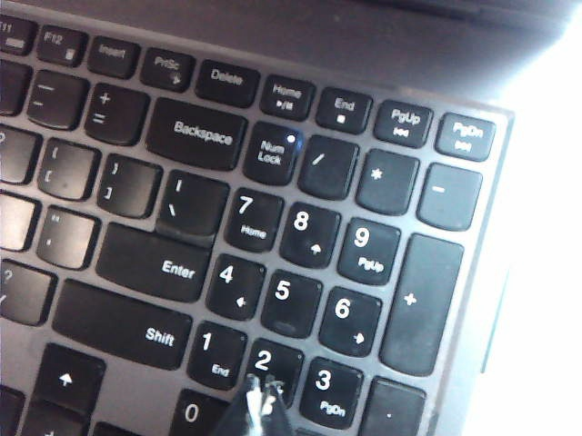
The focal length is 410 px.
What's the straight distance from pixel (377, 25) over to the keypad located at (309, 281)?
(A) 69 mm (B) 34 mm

A

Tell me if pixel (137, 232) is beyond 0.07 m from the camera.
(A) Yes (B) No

A

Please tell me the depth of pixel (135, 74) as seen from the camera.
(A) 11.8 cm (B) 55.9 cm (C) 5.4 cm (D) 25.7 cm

A

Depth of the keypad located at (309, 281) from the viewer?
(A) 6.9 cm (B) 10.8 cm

B

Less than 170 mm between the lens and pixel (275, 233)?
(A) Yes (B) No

A

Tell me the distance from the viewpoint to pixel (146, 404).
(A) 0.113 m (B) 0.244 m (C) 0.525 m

A

